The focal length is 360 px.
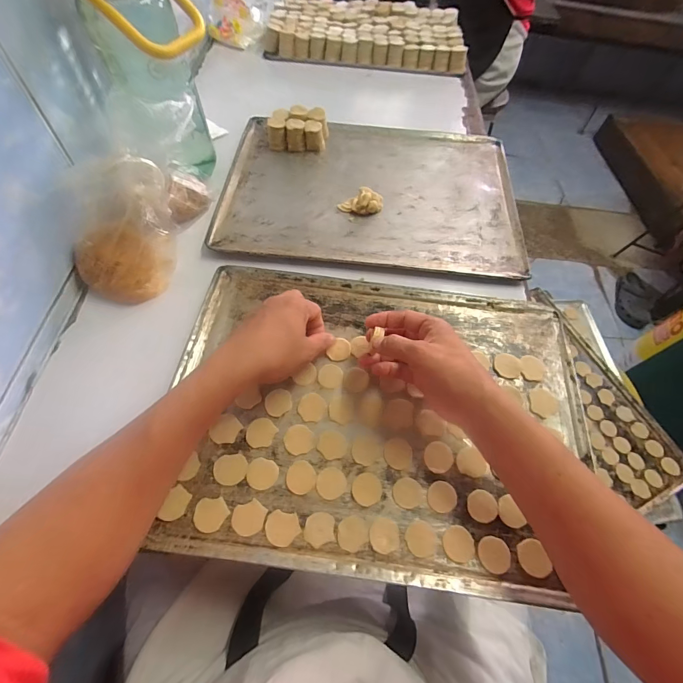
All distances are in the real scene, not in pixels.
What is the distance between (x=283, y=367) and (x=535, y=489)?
0.238m

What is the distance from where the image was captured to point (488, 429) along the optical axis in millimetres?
307

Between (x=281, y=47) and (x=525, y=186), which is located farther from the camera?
(x=525, y=186)

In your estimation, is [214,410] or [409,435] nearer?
[214,410]

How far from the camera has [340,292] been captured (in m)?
0.479

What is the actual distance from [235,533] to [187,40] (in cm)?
56.0

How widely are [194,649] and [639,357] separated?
1.424 m

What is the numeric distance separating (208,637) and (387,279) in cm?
48.0

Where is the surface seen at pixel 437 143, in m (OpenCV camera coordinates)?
(0.176, -0.362, 0.654)

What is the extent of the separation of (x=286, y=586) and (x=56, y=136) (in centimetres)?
63.3

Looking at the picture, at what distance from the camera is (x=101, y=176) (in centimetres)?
42.6

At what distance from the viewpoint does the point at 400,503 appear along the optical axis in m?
0.358

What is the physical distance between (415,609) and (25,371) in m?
0.588

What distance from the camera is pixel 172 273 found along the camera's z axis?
484mm

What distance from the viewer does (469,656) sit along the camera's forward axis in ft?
1.486

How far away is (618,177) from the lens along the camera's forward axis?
1.965 metres

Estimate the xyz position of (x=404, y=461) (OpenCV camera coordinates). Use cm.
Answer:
(6.7, 12.7, 37.9)

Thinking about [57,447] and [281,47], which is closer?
[57,447]

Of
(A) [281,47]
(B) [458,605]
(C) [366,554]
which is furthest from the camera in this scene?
(A) [281,47]

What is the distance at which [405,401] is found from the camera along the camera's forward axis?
1.351 ft

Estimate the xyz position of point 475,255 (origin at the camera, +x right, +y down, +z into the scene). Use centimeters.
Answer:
(19.6, -12.7, 52.5)

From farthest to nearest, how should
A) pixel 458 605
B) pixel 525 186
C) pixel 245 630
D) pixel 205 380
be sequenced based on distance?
pixel 525 186, pixel 458 605, pixel 245 630, pixel 205 380

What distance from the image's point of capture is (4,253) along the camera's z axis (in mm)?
362
